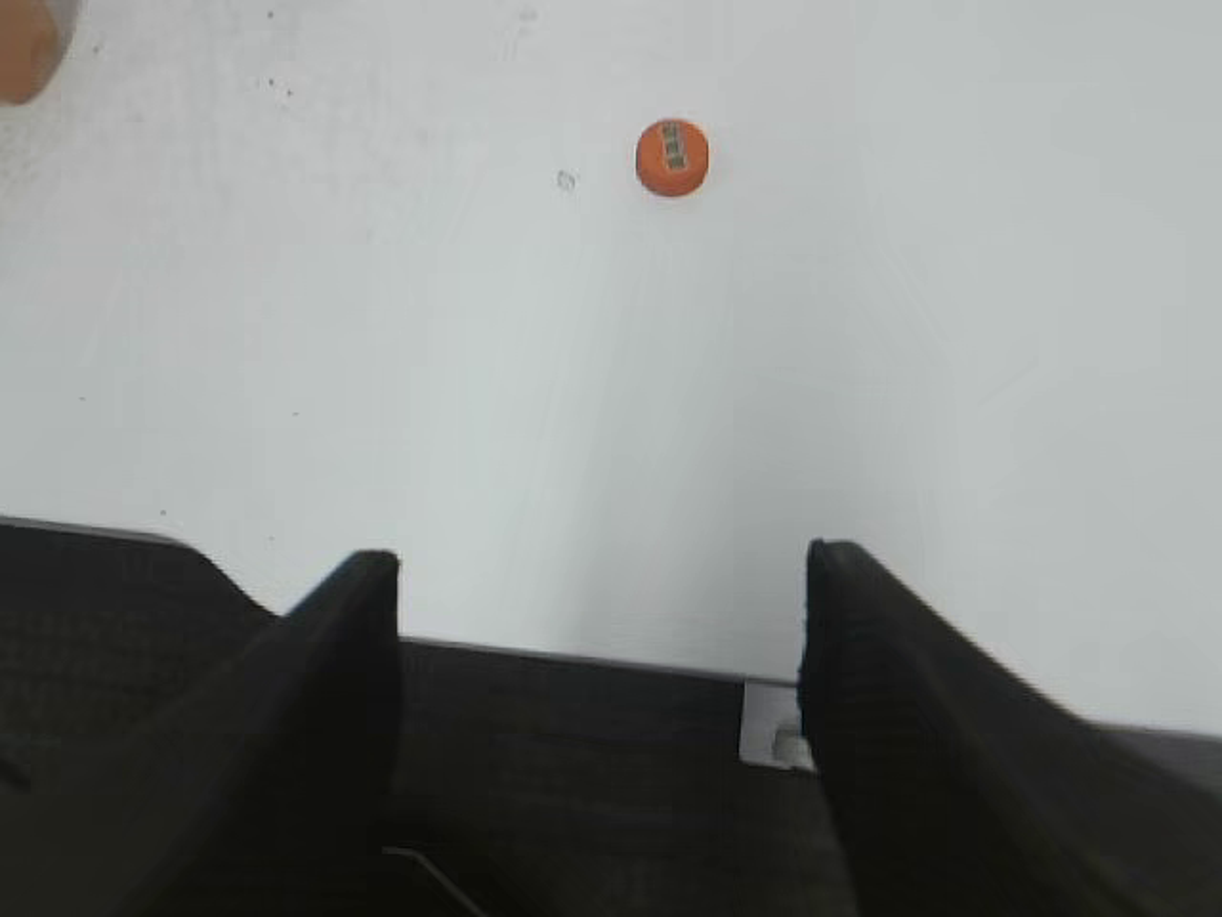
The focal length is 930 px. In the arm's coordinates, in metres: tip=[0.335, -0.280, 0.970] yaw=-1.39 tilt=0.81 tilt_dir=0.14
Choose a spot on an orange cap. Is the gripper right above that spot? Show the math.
Orange cap: pixel (673, 151)
Spot straight below the gripper: (554, 785)
Offset right in the picture: about 0.039 m
Offset up in the picture: about 0.215 m
Picture right, in the arm's axes = (cos(yaw), sin(yaw)) = (cos(-1.39), sin(-1.39)) = (0.180, -0.984)
Picture up, in the arm's axes = (-sin(yaw), cos(yaw)) = (0.984, 0.180)
Move = offset right * picture right + offset up * picture up = 0.039 * (0.180, -0.984) + 0.215 * (0.984, 0.180) = (0.219, 0.000) m
Goal = tip + move = (0.335, -0.280) + (0.219, 0.000) = (0.554, -0.280) m
Length of the move = sqrt(0.219^2 + 0.000^2) = 0.219 m
Lined up (within 0.02 m)? 0.219 >= 0.02, so no
